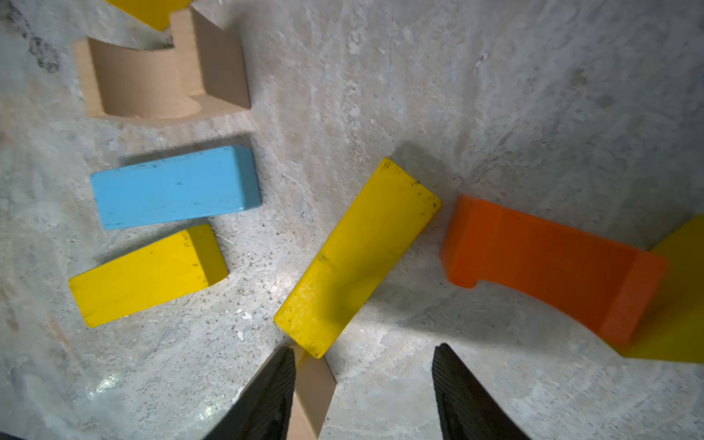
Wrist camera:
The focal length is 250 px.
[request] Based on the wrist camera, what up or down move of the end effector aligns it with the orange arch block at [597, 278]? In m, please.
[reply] 0.032 up
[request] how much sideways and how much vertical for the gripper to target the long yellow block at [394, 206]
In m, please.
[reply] 0.015 to the right and 0.047 up
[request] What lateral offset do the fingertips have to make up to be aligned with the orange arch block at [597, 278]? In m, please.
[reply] 0.083 to the right
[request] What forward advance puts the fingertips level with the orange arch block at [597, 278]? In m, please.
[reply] 0.006
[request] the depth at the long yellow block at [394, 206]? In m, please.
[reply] 0.101
